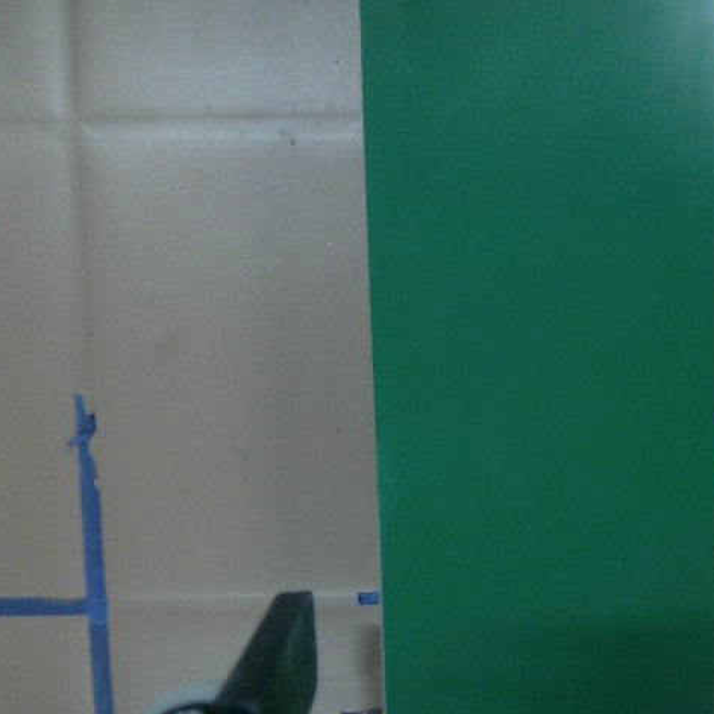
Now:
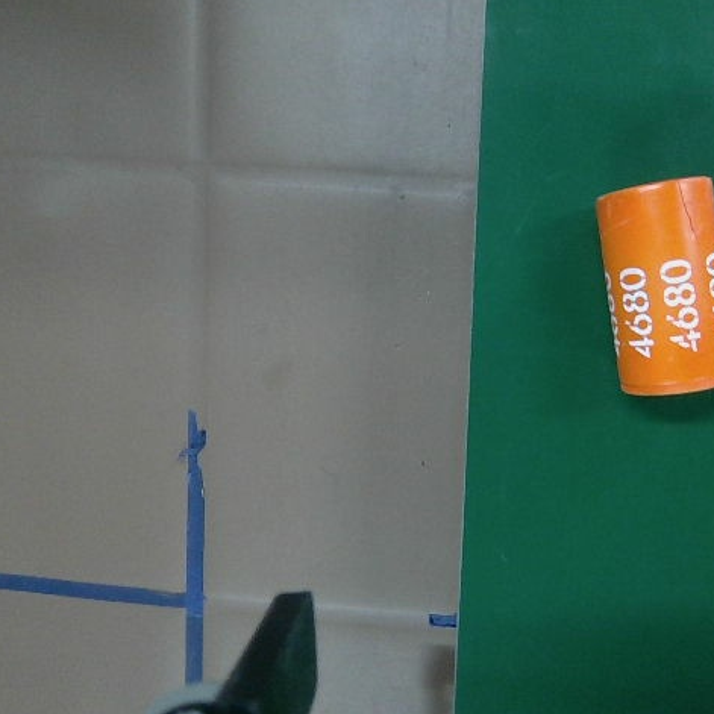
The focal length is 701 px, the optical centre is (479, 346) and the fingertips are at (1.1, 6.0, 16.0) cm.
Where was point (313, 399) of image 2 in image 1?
[211, 370]
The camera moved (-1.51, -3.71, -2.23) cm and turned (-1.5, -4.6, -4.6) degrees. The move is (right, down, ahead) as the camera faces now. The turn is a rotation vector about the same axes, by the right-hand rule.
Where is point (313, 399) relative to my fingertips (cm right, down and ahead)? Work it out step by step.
Same point in image 1: (211, 370)
Lens distortion: small
With the camera's turn undone = (211, 370) rotated by (1.5, 4.6, 4.6) degrees = (273, 332)
Shift in y = 332 - 399 = -67 px
Pixels from centre = 332 - 346 = -14 px
Depth = (focal length * move down - pixels from centre * move ahead) / shift = (701 * (-3.71) - (-14) * (-2.23)) / (-67) = (-2600.71 - 31.22) / (-67) = -2631.93 / (-67) = 39.3 cm
Right of the camera = (x - centre x) * depth / focal length = (313 - 479) * 39.3 / 701 = -9.3 cm
Down from the camera = (y - centre y) * depth / focal length = (399 - 346) * 39.3 / 701 = 3.0 cm
From the fingertips = (right, down, depth) - fingertips = (-9.3, 3.0, 39.3) - (1.1, 6.0, 16.0) = (-10.4, -3.0, 23.3) cm
Between the fingers? no
